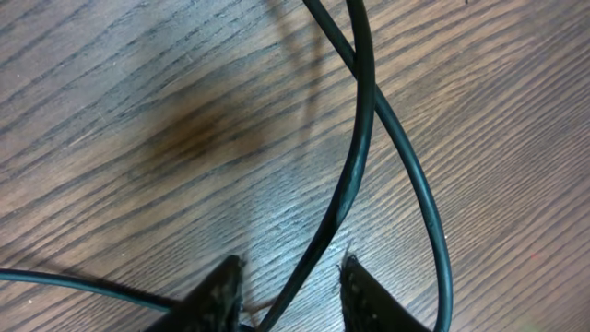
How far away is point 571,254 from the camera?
0.198 m

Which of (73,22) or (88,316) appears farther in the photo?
(88,316)

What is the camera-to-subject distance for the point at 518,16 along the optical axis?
0.142 meters

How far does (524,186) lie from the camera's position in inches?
6.77

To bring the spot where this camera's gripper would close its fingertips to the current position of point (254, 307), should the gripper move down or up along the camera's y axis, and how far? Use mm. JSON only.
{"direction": "down", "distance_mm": 38}

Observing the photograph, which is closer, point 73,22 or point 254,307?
point 73,22

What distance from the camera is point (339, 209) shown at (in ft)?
0.296

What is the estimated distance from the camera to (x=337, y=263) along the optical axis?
0.156 m

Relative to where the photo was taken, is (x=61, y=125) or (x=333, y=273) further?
(x=333, y=273)

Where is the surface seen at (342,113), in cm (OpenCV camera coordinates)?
(2.1, -2.4, 13.5)

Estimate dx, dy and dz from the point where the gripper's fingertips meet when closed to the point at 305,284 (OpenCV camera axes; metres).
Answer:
(0.006, 0.027, 0.060)

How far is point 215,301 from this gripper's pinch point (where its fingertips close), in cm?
3.5

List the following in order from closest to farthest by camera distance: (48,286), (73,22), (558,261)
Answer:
(73,22) → (48,286) → (558,261)

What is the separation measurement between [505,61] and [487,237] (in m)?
0.099

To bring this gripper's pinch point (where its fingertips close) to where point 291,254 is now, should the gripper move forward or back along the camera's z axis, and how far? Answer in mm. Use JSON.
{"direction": "forward", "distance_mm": 53}

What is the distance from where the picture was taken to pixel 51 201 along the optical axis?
4.62 inches

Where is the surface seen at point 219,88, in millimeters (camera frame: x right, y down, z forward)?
(-31, -32, 120)

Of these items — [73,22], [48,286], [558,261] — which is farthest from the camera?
[558,261]

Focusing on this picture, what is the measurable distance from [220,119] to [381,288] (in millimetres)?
88

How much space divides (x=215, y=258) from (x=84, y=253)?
54mm

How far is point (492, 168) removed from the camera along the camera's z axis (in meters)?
0.163

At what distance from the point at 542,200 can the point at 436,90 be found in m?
0.105

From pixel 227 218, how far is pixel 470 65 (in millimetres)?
136

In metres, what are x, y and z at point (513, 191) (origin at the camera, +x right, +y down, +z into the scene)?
(0.125, 0.014, 0.171)

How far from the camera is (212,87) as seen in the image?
0.393ft

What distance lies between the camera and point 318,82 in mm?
129

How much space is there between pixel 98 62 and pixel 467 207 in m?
0.188
